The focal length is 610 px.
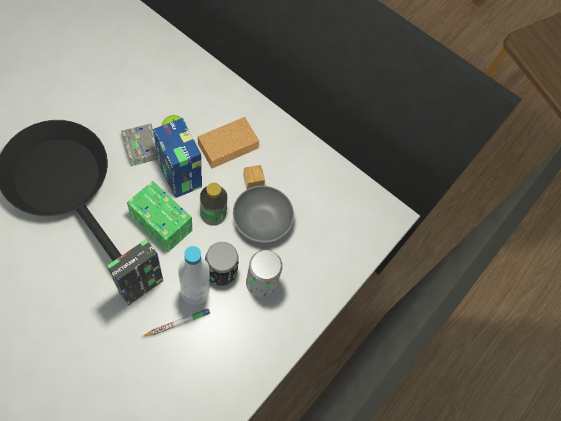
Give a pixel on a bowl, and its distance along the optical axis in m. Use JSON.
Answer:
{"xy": [263, 214], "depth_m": 1.373}

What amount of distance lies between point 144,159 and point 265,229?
1.051 feet

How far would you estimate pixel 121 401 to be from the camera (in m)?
1.180

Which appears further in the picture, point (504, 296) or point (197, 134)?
point (504, 296)

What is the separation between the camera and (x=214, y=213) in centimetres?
129.1

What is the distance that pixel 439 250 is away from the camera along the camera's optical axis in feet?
6.908

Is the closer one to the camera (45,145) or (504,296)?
(45,145)

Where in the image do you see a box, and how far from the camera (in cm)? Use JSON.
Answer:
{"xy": [179, 157], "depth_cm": 123.6}

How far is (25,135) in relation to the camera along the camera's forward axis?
4.447 ft

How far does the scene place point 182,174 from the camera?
128.2 cm

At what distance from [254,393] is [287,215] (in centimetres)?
38.7

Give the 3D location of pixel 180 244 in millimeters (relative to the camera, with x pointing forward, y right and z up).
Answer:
(1326, -218, -74)

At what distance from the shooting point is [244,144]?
4.601 ft

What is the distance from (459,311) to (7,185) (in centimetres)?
143.3

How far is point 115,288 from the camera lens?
1270 mm

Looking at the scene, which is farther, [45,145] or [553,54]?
[553,54]

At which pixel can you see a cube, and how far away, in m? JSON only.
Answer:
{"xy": [253, 176], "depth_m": 1.368}

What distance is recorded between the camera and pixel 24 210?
1275mm

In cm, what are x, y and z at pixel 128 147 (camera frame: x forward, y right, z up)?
(138.1, -34.7, 14.4)

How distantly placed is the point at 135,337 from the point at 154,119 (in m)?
0.525
